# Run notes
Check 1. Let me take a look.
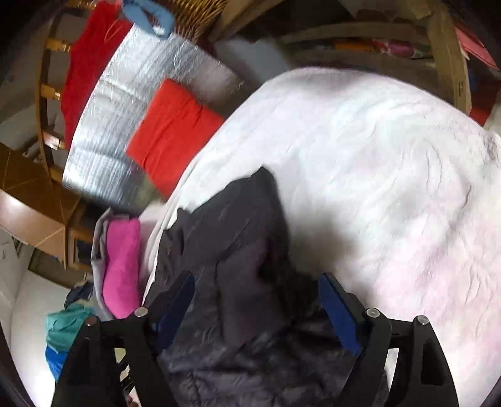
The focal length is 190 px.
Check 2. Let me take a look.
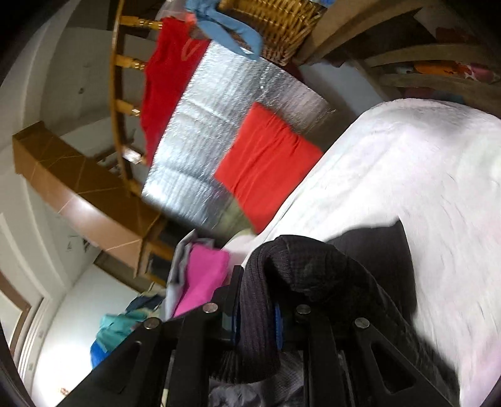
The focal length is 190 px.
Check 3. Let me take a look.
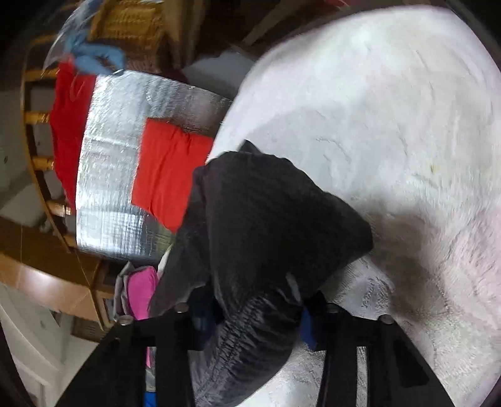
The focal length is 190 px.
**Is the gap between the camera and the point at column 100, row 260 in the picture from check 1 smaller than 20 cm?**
No

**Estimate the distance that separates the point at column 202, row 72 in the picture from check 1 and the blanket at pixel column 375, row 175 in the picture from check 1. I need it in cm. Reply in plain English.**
They're about 80.7 cm apart.

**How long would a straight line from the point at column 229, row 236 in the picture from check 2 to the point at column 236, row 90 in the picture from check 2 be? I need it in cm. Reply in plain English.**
roughly 82.7 cm

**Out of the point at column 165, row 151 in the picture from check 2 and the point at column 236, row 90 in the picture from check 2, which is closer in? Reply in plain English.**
The point at column 236, row 90 in the picture from check 2.

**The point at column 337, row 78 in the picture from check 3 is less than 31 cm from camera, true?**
Yes

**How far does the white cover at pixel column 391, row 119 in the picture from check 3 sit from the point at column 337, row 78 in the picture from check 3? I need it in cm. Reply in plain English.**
About 8.1 cm, straight-line.

